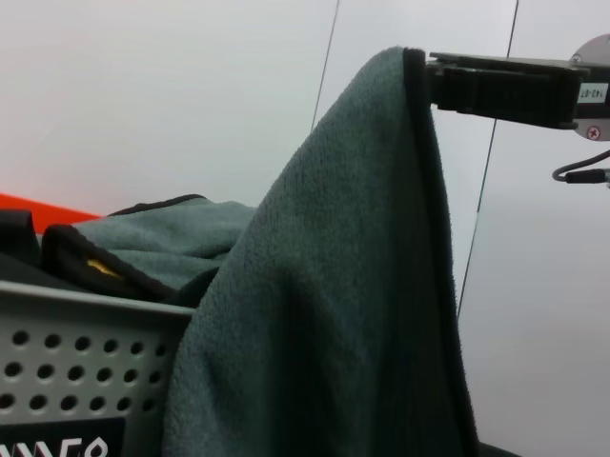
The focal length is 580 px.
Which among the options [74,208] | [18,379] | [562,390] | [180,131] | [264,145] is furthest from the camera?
[562,390]

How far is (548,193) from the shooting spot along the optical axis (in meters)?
0.852

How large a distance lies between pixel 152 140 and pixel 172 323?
31.7 centimetres

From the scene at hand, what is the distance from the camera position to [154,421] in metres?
0.224

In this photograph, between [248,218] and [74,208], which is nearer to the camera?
[248,218]

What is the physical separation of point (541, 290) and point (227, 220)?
0.609 m

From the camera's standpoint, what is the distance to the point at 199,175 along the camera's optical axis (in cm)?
54.3

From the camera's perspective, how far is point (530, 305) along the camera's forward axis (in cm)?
84.2

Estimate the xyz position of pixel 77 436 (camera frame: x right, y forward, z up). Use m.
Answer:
(-0.076, 0.203, -0.071)

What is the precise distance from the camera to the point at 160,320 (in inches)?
8.57

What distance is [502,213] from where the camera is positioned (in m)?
0.888

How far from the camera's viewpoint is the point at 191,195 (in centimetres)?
49.6

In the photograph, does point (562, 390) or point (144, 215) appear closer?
point (144, 215)

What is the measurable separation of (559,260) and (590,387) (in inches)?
6.91

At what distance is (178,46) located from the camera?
517 mm

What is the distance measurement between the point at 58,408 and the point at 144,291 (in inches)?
3.26

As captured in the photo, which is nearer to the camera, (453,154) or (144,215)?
(144,215)

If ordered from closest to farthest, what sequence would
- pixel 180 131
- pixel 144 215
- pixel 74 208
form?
pixel 144 215, pixel 74 208, pixel 180 131

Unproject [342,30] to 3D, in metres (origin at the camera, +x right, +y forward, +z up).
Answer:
(0.049, 0.658, 0.227)

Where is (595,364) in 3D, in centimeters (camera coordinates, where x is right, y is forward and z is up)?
(39.4, 77.9, -17.6)

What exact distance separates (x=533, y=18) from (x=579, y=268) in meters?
0.407

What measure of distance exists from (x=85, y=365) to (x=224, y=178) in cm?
37.4

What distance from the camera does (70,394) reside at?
0.656 feet
